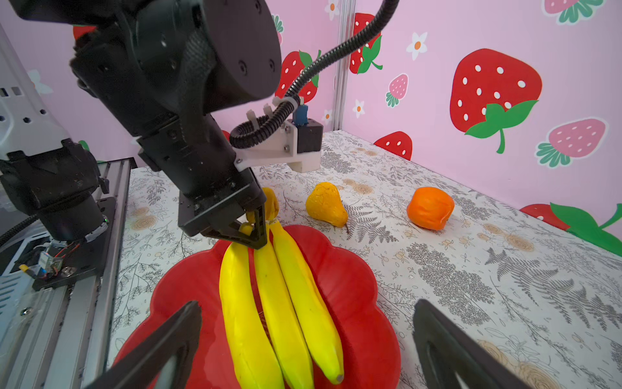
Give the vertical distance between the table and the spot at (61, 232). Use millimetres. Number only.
37
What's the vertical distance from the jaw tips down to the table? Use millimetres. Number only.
176
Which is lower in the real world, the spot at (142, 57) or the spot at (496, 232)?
spot at (496, 232)
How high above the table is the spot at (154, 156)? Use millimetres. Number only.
203
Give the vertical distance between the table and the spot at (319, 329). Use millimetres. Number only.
54
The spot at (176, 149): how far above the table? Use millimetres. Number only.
208
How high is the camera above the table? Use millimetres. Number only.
267
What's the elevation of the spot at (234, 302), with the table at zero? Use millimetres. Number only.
66
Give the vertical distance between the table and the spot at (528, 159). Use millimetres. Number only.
91
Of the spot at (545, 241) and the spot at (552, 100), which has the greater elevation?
spot at (552, 100)
